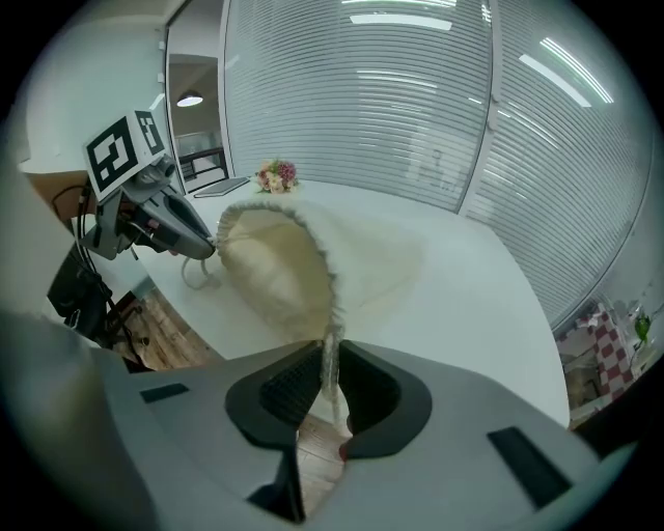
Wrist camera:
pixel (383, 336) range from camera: 146 millimeters
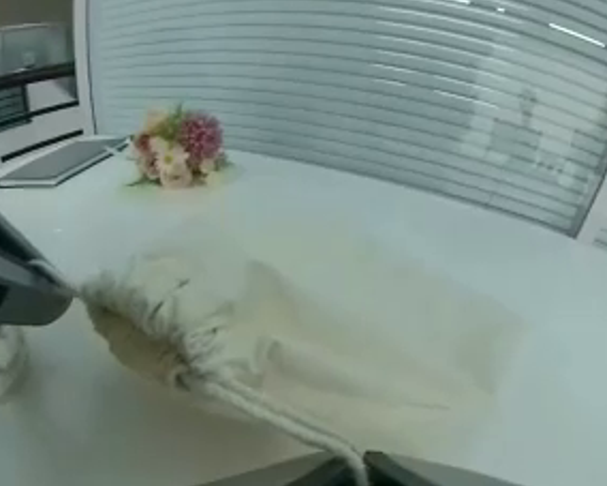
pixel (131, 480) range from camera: 127 millimeters
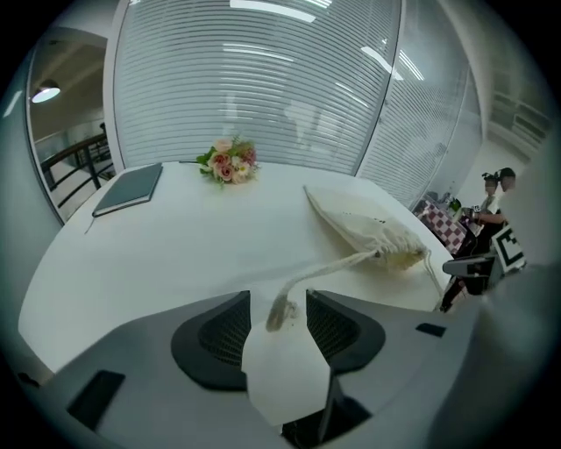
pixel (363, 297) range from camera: 147 millimeters
